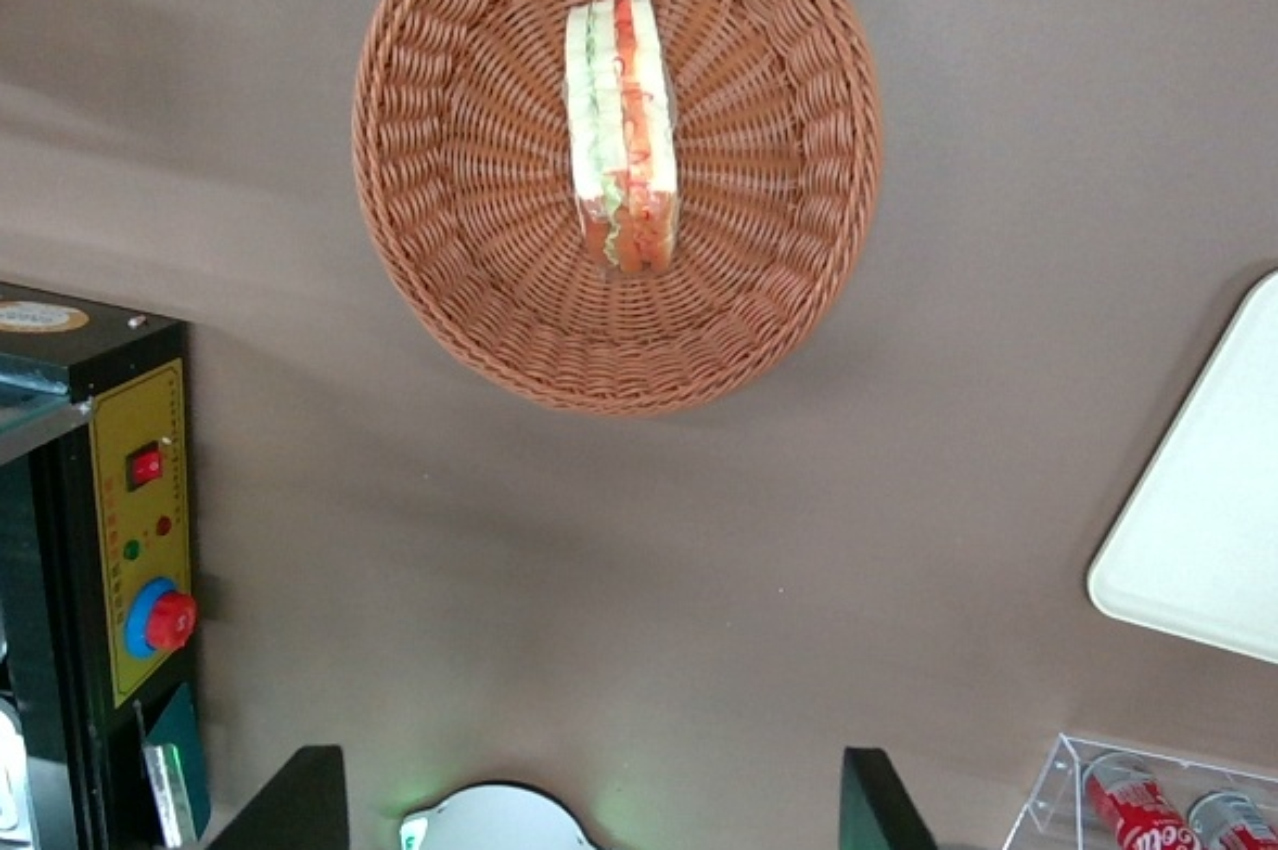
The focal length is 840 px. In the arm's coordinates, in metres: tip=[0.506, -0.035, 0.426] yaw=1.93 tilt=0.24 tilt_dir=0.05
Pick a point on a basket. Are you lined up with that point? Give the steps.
Basket: at (506, 287)
Spot straight below the gripper: (686, 329)
Error right in the picture ≈ -0.116 m
Error up in the picture ≈ 0.025 m
Picture right, in the arm's axes = (cos(yaw), sin(yaw)) = (cos(1.93), sin(1.93)) = (-0.352, 0.936)
Picture up, in the arm's axes = (-sin(yaw), cos(yaw)) = (-0.936, -0.352)
Move = error right · picture right + error up · picture up = -0.116 · (-0.352, 0.936) + 0.025 · (-0.936, -0.352) = (0.017, -0.117) m
Goal = tip + move = (0.506, -0.035) + (0.017, -0.117) = (0.523, -0.152) m
Length of the move = √(0.017² + (-0.117)²) = 0.118 m
Lined up (within 0.02 m)? 0.118 ≥ 0.02, so no
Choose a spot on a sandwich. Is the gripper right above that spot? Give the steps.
Sandwich: at (625, 122)
Spot straight below the gripper: (686, 329)
Error right in the picture ≈ -0.027 m
Error up in the picture ≈ 0.120 m
Picture right, in the arm's axes = (cos(yaw), sin(yaw)) = (cos(1.93), sin(1.93)) = (-0.352, 0.936)
Picture up, in the arm's axes = (-sin(yaw), cos(yaw)) = (-0.936, -0.352)
Move = error right · picture right + error up · picture up = -0.027 · (-0.352, 0.936) + 0.120 · (-0.936, -0.352) = (-0.103, -0.068) m
Goal = tip + move = (0.506, -0.035) + (-0.103, -0.068) = (0.403, -0.103) m
Length of the move = √((-0.103)² + (-0.068)²) = 0.123 m
Lined up (within 0.02 m)? 0.123 ≥ 0.02, so no
